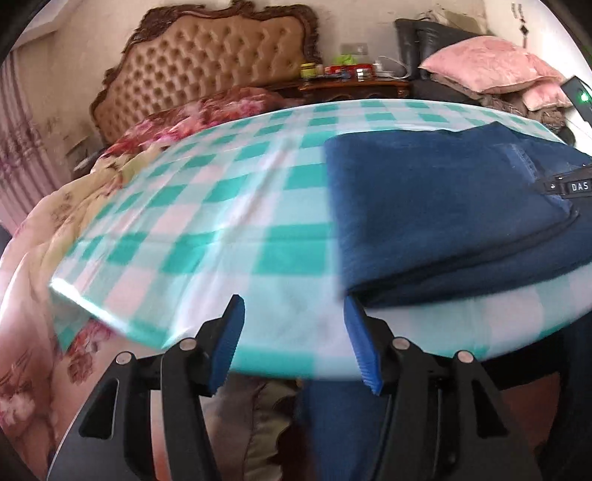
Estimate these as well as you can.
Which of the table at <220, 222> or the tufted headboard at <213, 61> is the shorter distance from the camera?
The table
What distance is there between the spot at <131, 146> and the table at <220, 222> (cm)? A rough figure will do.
Around 126 cm
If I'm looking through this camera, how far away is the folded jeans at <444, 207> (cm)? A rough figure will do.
Around 14 cm
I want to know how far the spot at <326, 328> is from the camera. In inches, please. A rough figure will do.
Around 5 in
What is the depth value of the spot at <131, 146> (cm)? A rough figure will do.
Around 99 cm
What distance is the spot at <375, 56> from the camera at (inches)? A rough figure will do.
Around 42 in
